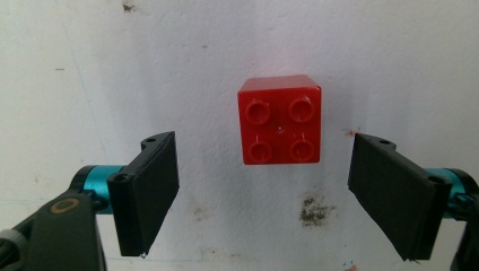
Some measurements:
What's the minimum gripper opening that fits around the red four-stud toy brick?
34 millimeters
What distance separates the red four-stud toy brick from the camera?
106 millimeters
